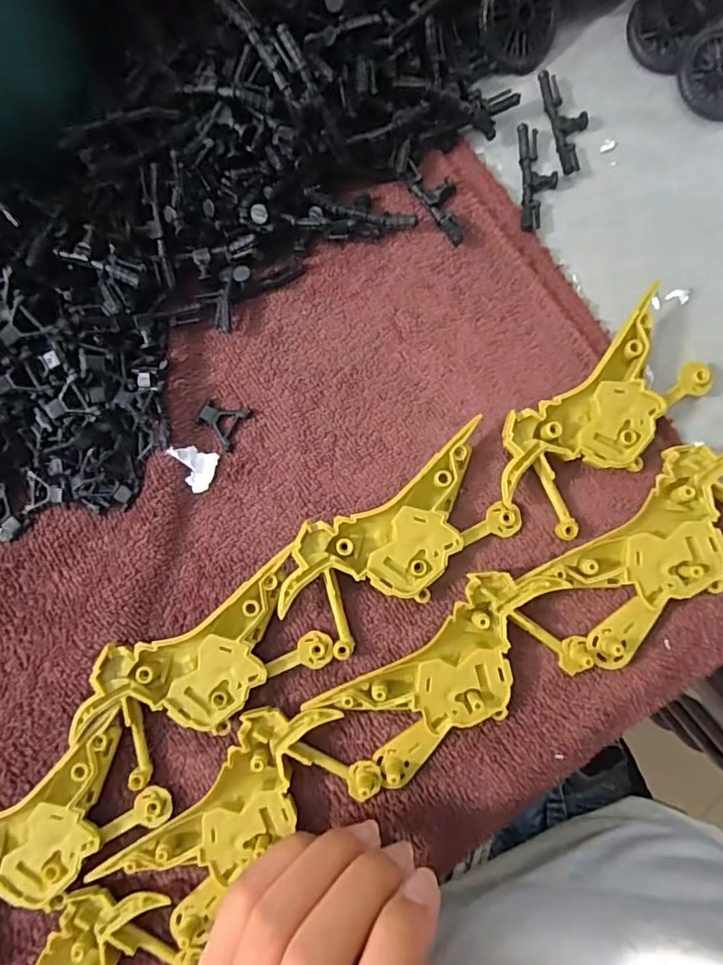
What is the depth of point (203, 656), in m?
0.20
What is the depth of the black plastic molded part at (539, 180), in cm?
23.0
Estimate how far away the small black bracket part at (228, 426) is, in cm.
21.9
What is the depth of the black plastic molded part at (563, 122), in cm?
23.3
